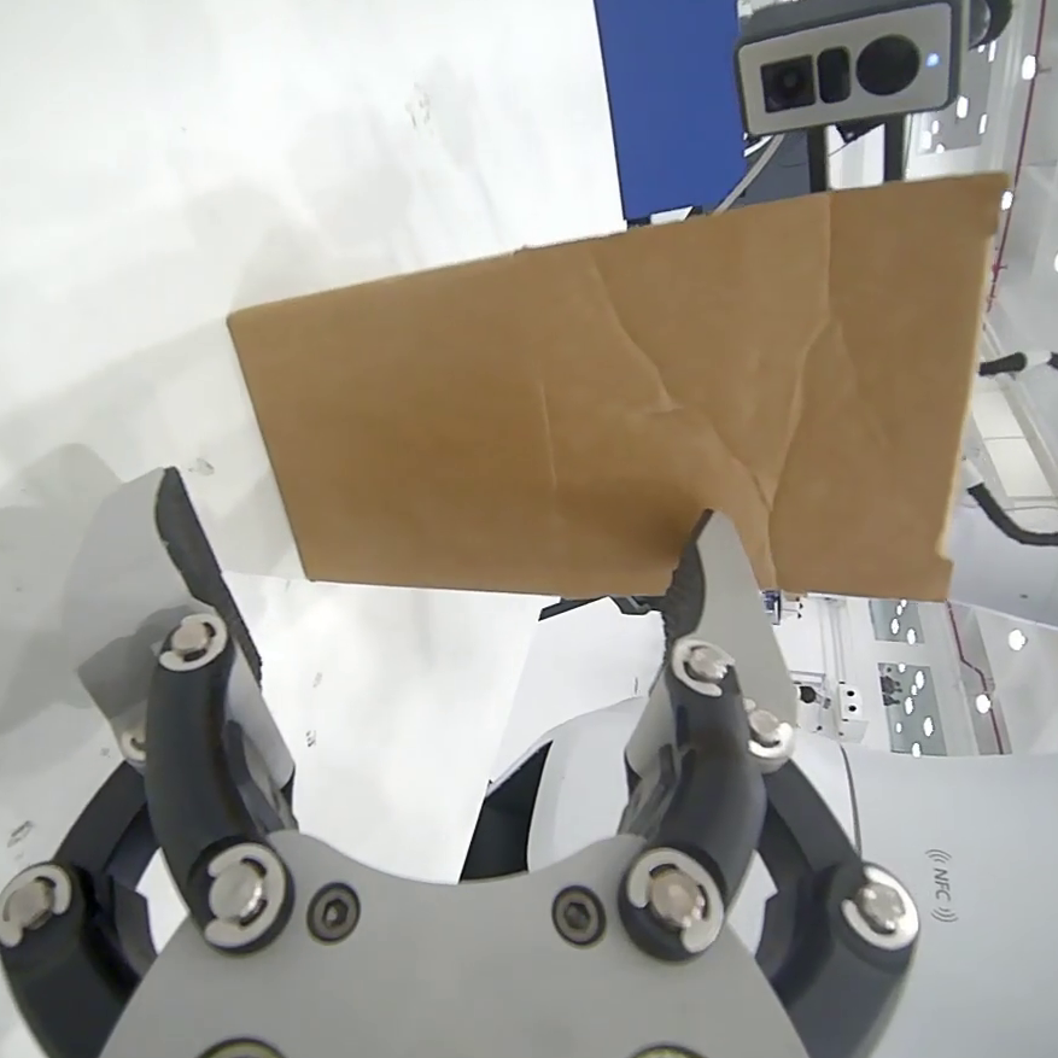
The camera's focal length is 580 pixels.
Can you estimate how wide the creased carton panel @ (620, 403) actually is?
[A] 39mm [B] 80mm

[B]

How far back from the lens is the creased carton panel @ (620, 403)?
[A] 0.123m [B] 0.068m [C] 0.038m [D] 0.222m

[A]

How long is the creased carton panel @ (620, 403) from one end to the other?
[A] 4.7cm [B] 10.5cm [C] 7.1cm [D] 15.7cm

[D]

